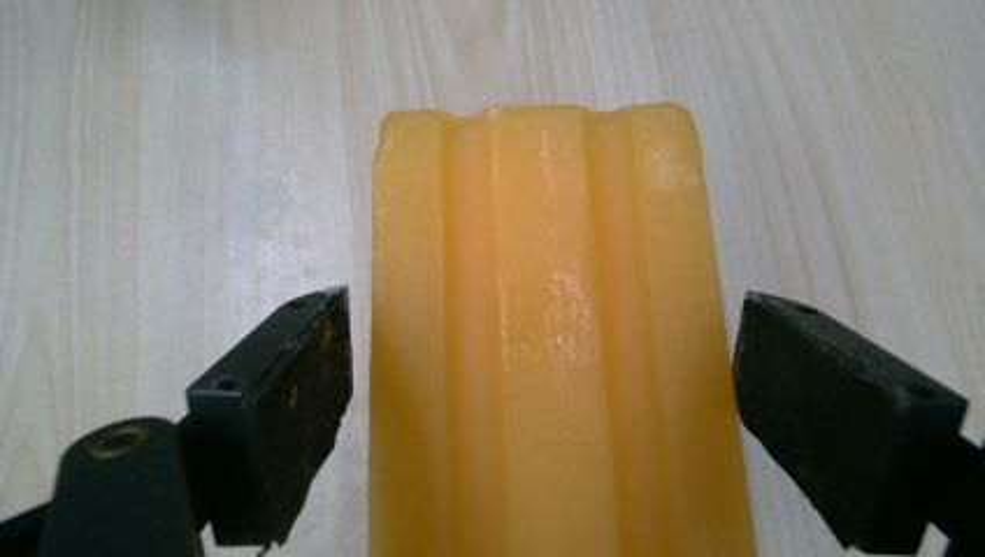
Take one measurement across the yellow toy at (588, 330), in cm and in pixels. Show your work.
Real size ≈ 6.9 cm
Endpoints: (372, 330), (723, 330)
Size in pixels = 723 - 372 = 351 px
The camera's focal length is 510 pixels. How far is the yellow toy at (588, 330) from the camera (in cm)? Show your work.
Depth = focal length × real size / size in pixels = 510 × 6.9 / 351 = 10.0 cm
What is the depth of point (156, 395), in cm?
18.2
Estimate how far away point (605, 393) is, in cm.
9.7
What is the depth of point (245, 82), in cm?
21.0
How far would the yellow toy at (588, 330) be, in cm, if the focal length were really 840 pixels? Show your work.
Depth = focal length × real size / size in pixels = 840 × 6.9 / 351 = 16.5 cm
